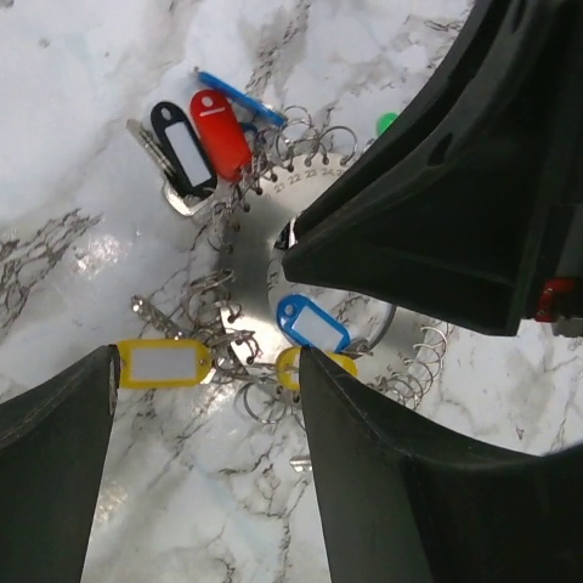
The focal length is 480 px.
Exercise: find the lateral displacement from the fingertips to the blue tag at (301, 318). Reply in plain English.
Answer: Roughly 4.5 cm to the right for the blue tag at (301, 318).
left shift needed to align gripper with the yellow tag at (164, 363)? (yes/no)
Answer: Yes.
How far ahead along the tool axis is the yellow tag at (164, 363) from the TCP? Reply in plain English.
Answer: The yellow tag at (164, 363): 3.6 cm.
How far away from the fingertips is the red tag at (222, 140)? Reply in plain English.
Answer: Distance is 13.1 cm.
